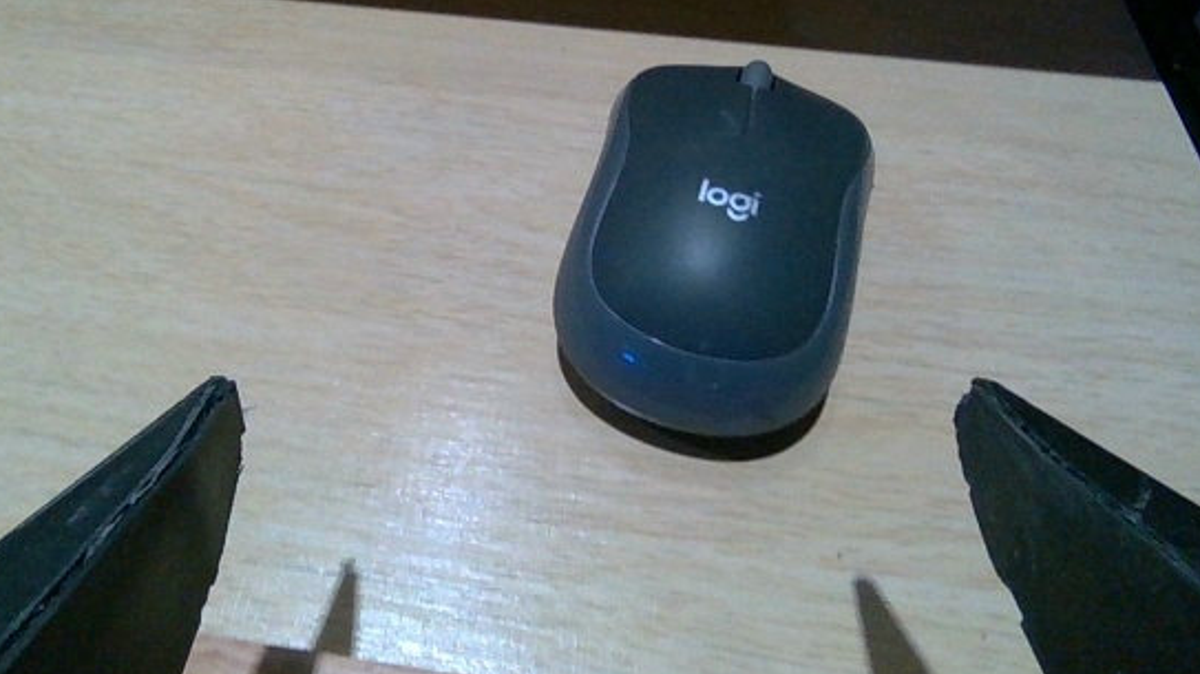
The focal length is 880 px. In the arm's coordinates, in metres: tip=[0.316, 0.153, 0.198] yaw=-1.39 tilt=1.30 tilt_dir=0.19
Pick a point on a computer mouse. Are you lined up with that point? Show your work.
Computer mouse: at (703, 295)
Spot straight below the gripper: (565, 628)
Gap right in the picture ≈ 0.025 m
Gap up in the picture ≈ 0.045 m
Picture right, in the arm's axes = (cos(yaw), sin(yaw)) = (cos(-1.39), sin(-1.39)) = (0.180, -0.984)
Picture up, in the arm's axes = (-sin(yaw), cos(yaw)) = (0.984, 0.180)
Move = gap right × picture right + gap up × picture up = 0.025 × (0.180, -0.984) + 0.045 × (0.984, 0.180) = (0.049, -0.017) m
Target = tip + move = (0.316, 0.153) + (0.049, -0.017) = (0.365, 0.136) m
Distance to move = √(0.049² + (-0.017)²) = 0.052 m
Lined up (within 0.02 m)? 0.052 ≥ 0.02, so no
